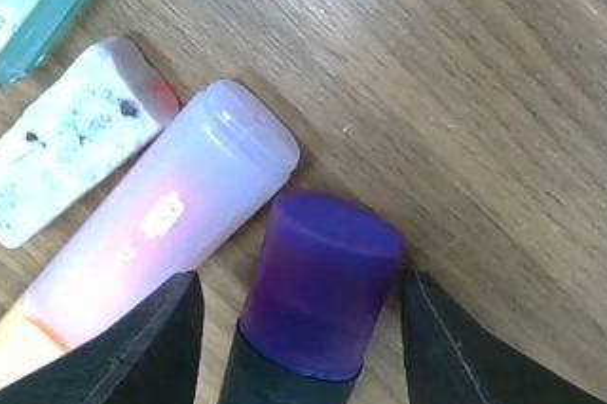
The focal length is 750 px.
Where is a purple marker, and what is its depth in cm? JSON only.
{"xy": [329, 257], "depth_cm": 13.7}
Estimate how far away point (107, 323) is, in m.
0.16
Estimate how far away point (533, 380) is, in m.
0.09
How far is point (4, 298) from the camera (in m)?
0.19
